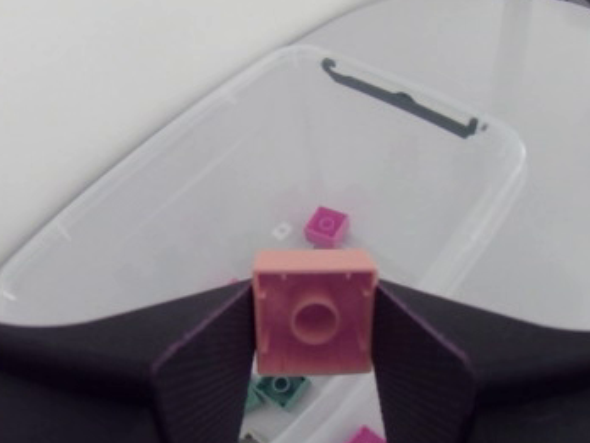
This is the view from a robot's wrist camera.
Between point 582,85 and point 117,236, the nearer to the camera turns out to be point 117,236.
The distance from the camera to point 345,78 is 25.3 centimetres.
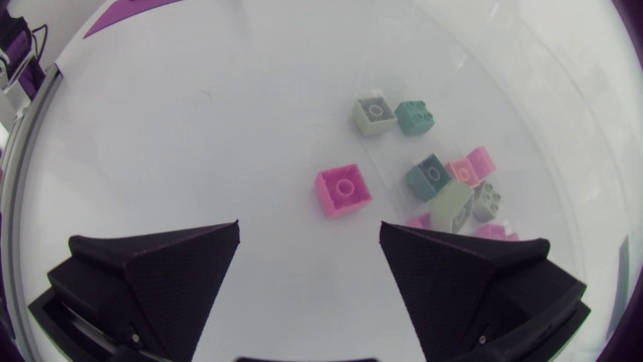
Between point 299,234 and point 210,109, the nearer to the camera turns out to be point 299,234.
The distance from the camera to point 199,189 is 16.5 centimetres.
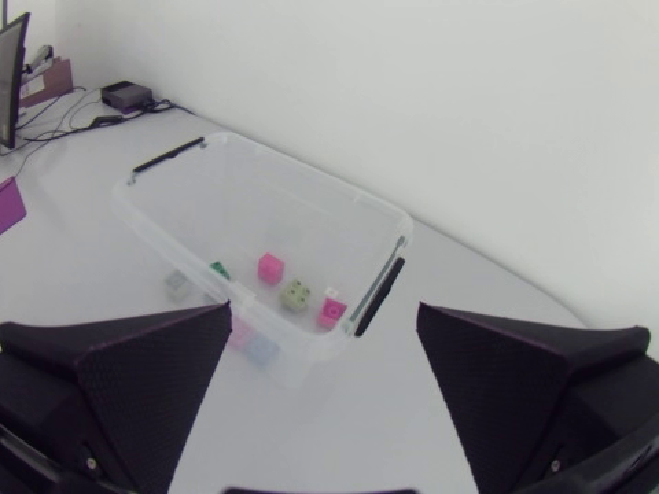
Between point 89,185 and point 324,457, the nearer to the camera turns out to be point 324,457.
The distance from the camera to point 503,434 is 5.2 centimetres.
